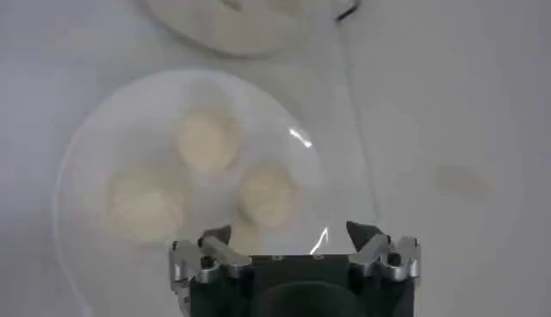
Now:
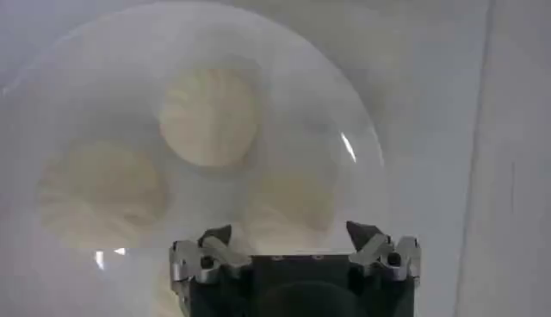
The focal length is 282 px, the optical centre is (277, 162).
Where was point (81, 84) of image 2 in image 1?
[122, 125]
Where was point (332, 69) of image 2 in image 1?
[274, 101]
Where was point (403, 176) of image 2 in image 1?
[327, 164]
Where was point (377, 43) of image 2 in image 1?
[292, 86]
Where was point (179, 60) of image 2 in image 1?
[181, 105]
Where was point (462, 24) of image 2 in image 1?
[335, 72]
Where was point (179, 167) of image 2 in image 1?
[192, 175]
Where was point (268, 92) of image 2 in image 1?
[238, 120]
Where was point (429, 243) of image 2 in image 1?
[353, 204]
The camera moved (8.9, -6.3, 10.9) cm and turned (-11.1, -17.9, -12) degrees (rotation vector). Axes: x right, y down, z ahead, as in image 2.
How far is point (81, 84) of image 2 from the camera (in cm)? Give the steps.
Match in image 1: (122, 125)
Lens distortion: small
With the camera's turn undone = (122, 125) rotated by (11.1, 17.9, 12) degrees = (233, 53)
Parallax in x = 233 - 81 = 152 px
Pixels from centre = 233 - 277 = -44 px
Depth = (focal length * move right - pixels from centre * move ahead) / parallax = (282 * 8.9 - (-44) * 10.9) / 152 = (2509.8 - (-479.6)) / 152 = 2989.4 / 152 = 19.7 cm
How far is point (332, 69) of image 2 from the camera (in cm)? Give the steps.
Match in image 1: (274, 101)
Lens distortion: small
With the camera's turn undone = (274, 101) rotated by (11.1, 17.9, 12) degrees = (388, 46)
Parallax in x = 388 - 332 = 56 px
Pixels from centre = 388 - 277 = 111 px
Depth = (focal length * move right - pixels from centre * move ahead) / parallax = (282 * 8.9 - 111 * 10.9) / 56 = (2509.8 - 1209.9) / 56 = 1299.9 / 56 = 23.2 cm
